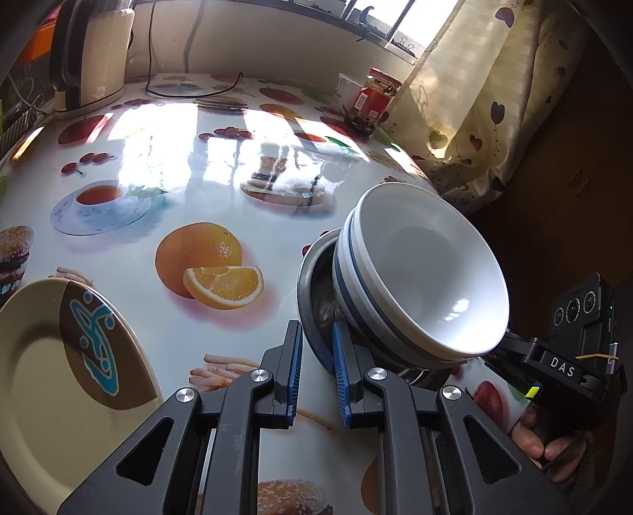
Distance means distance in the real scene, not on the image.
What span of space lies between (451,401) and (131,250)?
199mm

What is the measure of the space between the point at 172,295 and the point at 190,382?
56mm

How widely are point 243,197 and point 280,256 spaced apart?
69 millimetres

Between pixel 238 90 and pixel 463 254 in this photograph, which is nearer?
pixel 463 254

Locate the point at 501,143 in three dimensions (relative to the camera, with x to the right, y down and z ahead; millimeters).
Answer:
(495, -325, 442)

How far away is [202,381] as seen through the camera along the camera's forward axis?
0.12 m

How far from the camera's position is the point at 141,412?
7.1 centimetres

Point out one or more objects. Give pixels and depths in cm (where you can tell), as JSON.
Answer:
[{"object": "yellow plate", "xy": [43, 357]}, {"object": "curtain", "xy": [489, 99], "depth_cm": 40.8}, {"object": "metal bowl", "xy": [312, 285], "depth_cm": 13.2}, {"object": "white cup", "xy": [347, 91], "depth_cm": 40.6}, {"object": "red-labelled jar", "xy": [370, 100], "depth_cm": 36.1}, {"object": "kettle", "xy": [93, 54]}]

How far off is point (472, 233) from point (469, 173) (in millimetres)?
585

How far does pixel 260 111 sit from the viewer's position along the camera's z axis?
1.089 ft

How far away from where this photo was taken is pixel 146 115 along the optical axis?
229 millimetres

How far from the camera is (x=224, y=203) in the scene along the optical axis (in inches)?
7.66

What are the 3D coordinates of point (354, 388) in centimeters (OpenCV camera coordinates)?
(1.3, 4.0, 7.2)

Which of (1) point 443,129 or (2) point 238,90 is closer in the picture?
(2) point 238,90

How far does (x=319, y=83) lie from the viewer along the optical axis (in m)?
0.51

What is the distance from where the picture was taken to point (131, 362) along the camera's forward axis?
0.257 ft

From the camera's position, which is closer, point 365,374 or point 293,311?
point 365,374

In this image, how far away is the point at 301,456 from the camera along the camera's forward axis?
0.364ft
